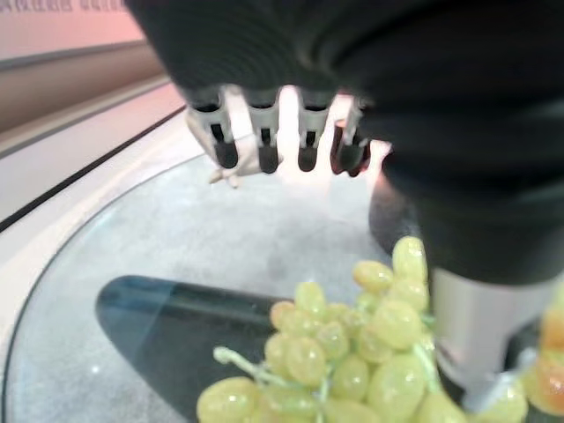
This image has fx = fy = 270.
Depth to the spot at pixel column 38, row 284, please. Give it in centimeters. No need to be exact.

24

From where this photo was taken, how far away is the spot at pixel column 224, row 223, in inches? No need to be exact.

12

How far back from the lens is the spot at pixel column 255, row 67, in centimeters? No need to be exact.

7

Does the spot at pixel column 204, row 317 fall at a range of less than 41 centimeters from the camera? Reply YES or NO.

YES

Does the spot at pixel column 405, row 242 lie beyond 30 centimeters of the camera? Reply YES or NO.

NO

